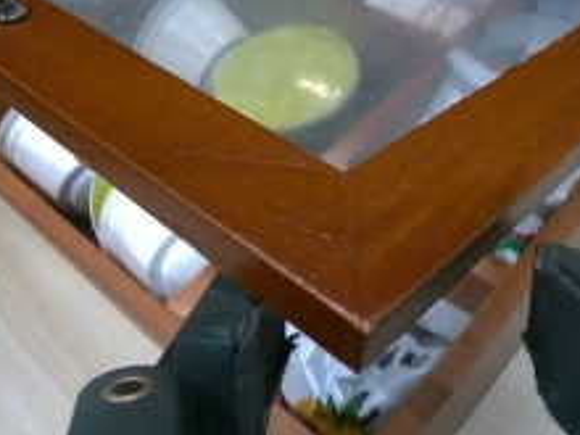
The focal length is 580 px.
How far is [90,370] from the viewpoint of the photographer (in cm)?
20.1

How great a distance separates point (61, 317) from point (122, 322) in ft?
0.078

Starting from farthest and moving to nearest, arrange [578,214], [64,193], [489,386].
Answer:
1. [64,193]
2. [489,386]
3. [578,214]

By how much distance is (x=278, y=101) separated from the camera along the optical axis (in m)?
0.198

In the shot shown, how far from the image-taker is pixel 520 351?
0.573ft

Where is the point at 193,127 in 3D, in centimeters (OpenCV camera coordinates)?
(-1.6, -1.5, 10.1)

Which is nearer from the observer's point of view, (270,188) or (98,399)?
(98,399)

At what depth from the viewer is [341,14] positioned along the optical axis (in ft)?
0.709

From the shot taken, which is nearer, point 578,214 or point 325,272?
point 325,272

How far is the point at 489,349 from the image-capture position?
13.0cm

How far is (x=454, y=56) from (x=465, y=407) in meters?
0.112

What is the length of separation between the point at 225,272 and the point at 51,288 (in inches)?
6.35

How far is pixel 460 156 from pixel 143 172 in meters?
0.051

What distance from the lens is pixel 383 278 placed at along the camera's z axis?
7.4 centimetres

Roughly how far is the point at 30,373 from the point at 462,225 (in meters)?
0.175

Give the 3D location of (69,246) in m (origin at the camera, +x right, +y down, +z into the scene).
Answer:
(-0.061, 0.008, 0.170)

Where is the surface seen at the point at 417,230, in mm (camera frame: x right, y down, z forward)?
(19, 2, 82)

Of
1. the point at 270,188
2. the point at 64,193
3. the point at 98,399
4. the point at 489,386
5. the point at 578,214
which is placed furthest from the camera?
the point at 64,193

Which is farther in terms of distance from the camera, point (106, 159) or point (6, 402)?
point (6, 402)

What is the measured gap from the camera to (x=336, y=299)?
0.071 m

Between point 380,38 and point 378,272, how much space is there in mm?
147

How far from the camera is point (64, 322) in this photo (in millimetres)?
215

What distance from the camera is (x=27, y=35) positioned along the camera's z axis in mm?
142
